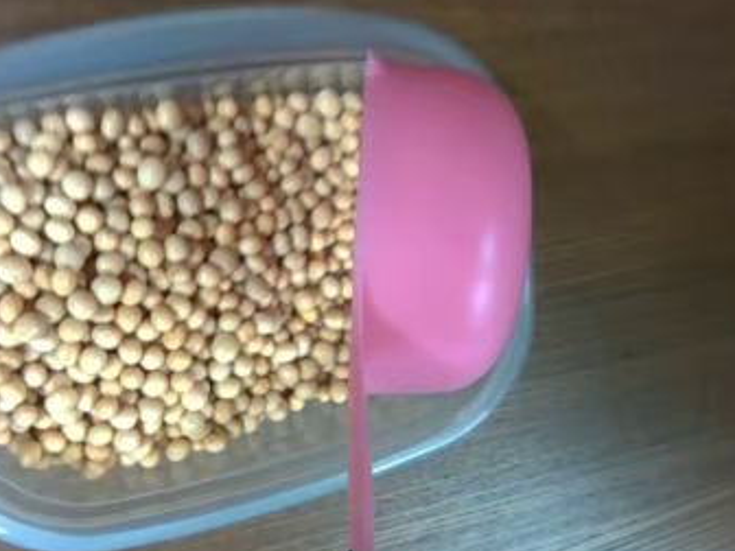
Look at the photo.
Measured across, the pink scoop at (x=445, y=151) comes to 3.4 centimetres.
The overall length of the pink scoop at (x=445, y=151) works out to 6.6 centimetres.
The pink scoop at (x=445, y=151) is at a depth of 13.4 centimetres.
